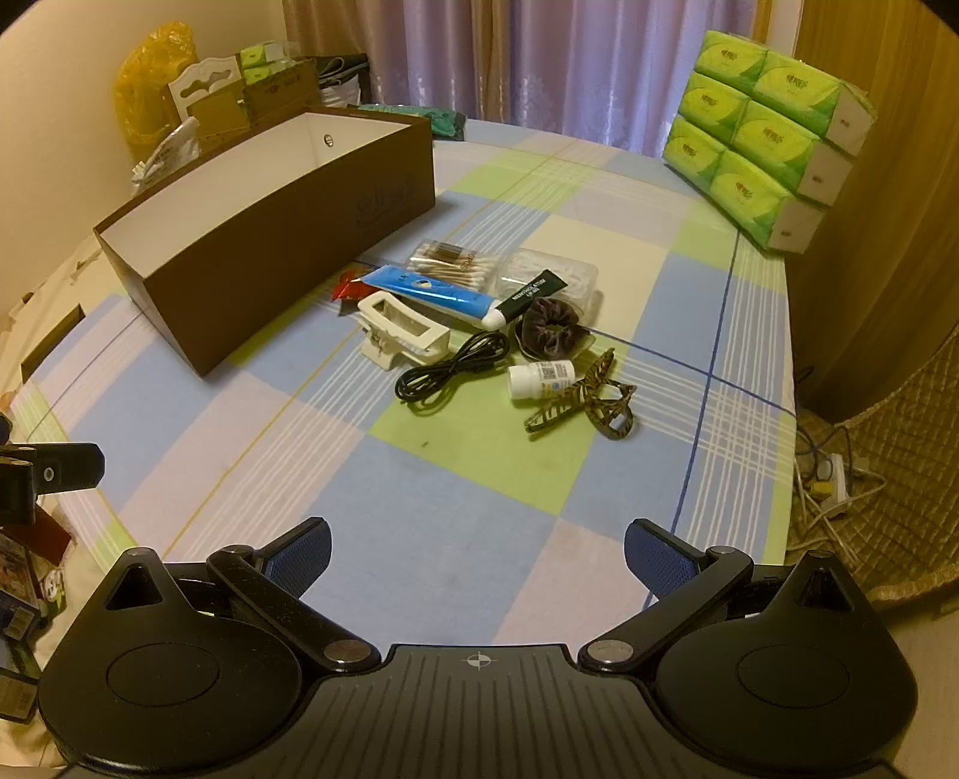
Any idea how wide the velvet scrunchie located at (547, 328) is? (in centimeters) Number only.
4.6
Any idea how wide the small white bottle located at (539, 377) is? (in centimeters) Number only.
2.7
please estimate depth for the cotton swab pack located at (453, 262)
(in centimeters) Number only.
39.9
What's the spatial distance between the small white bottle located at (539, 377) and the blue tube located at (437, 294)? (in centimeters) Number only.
11.9
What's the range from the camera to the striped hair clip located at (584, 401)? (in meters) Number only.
0.325
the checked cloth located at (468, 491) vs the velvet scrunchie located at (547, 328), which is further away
velvet scrunchie
